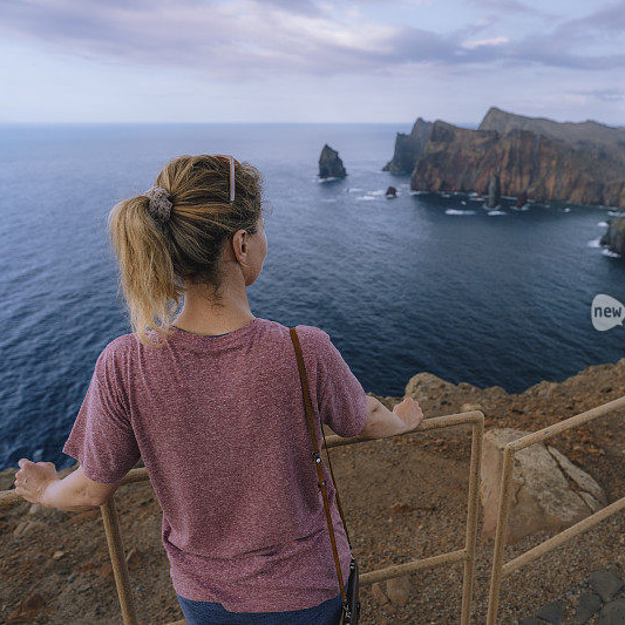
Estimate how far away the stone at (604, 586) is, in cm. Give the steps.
Endpoints: (592, 572), (614, 596)
Physical span ≈ 25.7 cm
Span in pixels = √((614 - 592)² + (596 - 572)²) = 33 px
Focal length ≈ 490 px
Depth = focal length · physical span / span in pixels = 490 · 25.7 / 33 = 381.6 cm
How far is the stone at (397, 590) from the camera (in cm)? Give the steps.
Endpoints: (399, 576), (399, 605)
Physical span ≈ 25.4 cm
Span in pixels = 605 - 576 = 29 px
Depth = focal length · physical span / span in pixels = 490 · 25.4 / 29 = 429.2 cm
